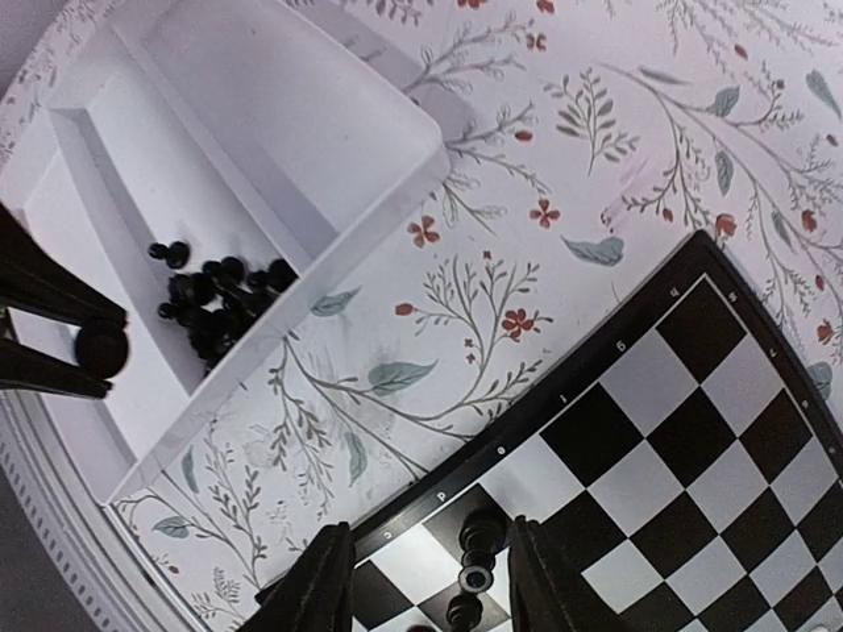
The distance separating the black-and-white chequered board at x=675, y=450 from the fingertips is 121 mm.
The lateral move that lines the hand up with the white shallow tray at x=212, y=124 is 122 mm to the left.
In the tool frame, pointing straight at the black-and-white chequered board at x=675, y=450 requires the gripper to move down.
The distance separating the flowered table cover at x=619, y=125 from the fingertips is 190 mm.
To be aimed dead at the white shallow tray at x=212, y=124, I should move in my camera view up.
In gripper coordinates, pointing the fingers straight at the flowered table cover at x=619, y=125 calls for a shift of 91 mm to the right and 88 mm up.
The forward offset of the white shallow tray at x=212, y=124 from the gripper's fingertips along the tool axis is 188 mm.
